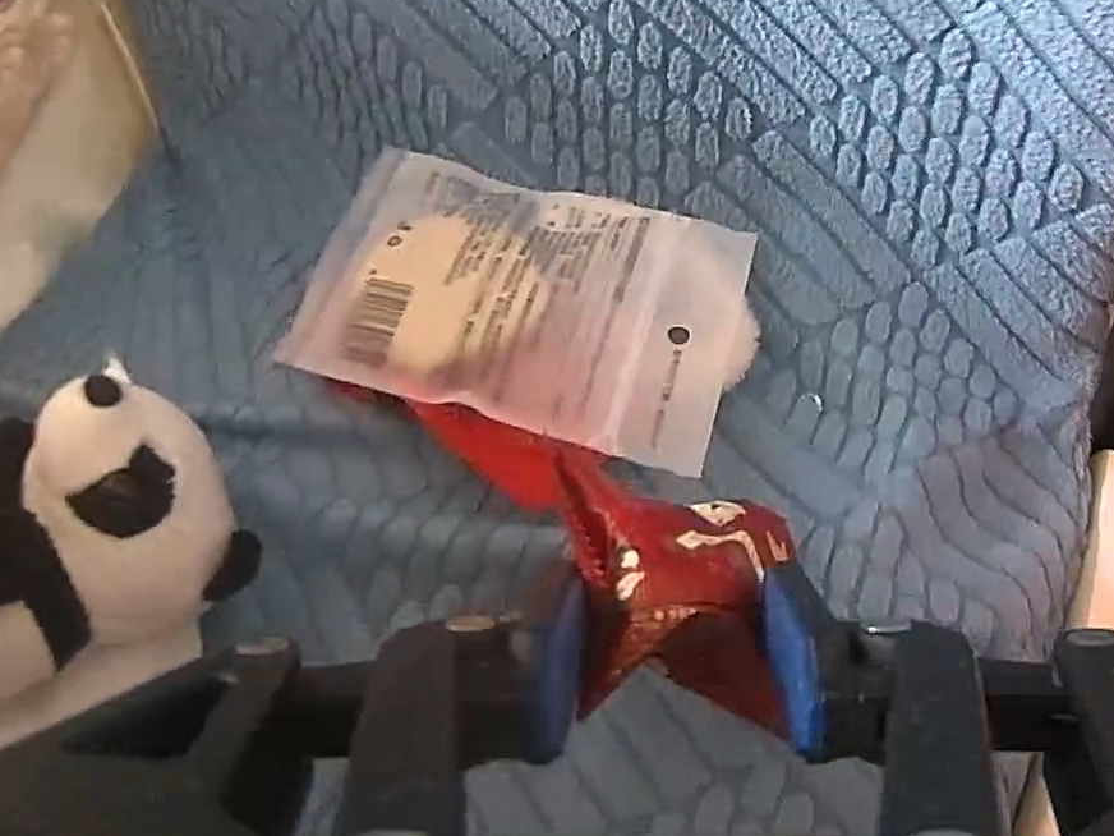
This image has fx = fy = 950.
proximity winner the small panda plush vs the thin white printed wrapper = the small panda plush
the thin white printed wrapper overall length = 121 millimeters
